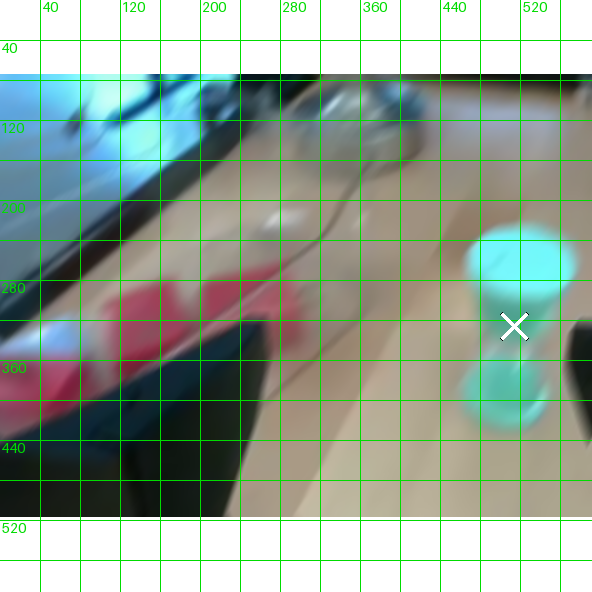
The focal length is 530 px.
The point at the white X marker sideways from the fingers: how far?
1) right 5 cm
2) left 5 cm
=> 1
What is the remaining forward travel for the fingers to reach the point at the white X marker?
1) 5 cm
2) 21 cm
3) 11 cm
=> 3
